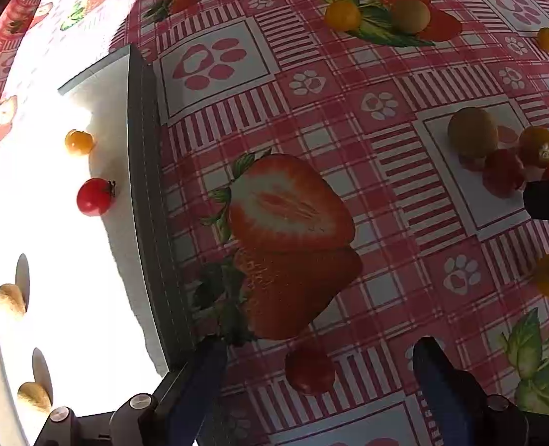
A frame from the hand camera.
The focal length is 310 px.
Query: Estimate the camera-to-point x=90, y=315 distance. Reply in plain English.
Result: Depth: 145 mm.
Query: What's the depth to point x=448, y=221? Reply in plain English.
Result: Somewhere near 125 mm.
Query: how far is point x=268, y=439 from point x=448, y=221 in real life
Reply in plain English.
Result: roughly 133 mm
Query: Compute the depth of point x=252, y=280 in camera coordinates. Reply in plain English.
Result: Somewhere near 136 mm.
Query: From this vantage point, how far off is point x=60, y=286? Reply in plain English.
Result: I'd say 154 mm.
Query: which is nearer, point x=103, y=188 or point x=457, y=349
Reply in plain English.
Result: point x=457, y=349
